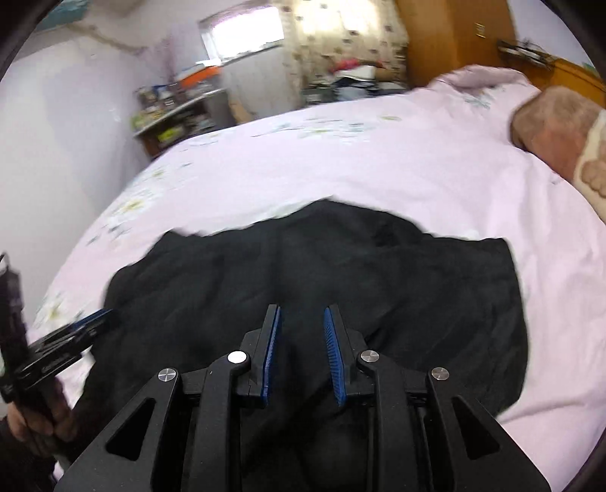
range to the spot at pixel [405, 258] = 7 in.
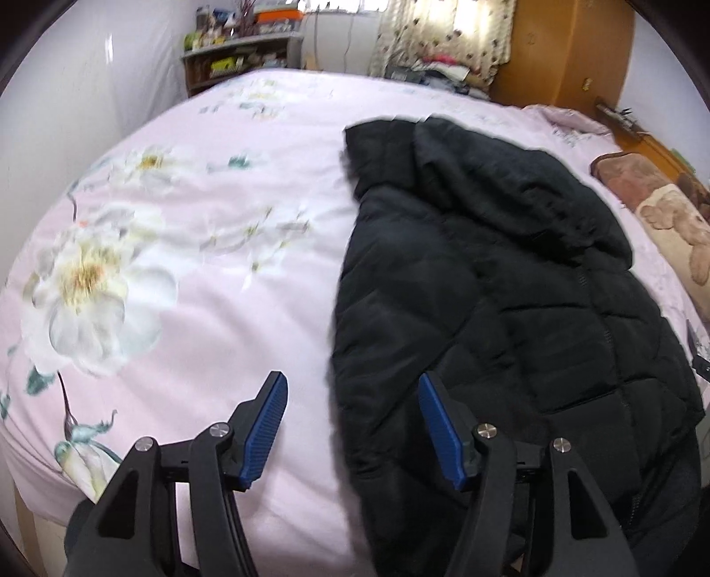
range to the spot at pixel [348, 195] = 10 in.
